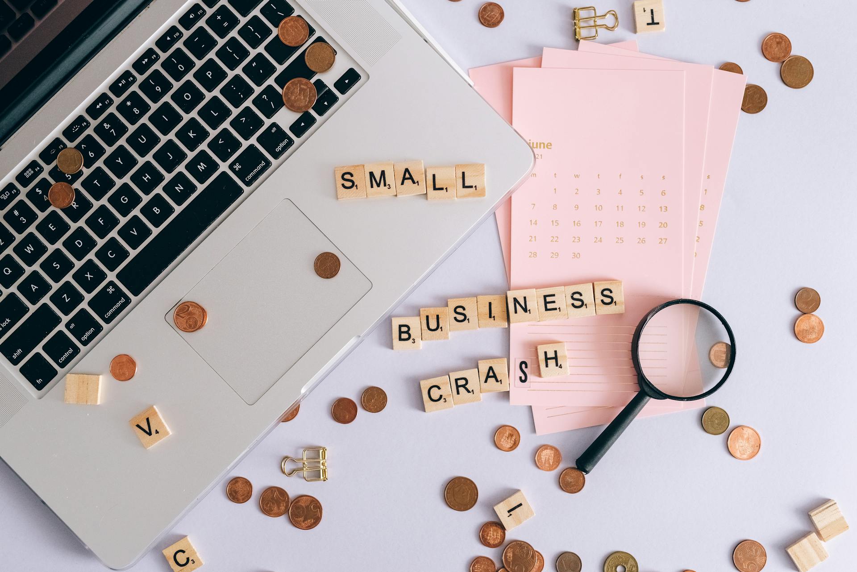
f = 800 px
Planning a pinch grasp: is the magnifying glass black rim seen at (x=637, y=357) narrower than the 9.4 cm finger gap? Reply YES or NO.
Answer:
YES
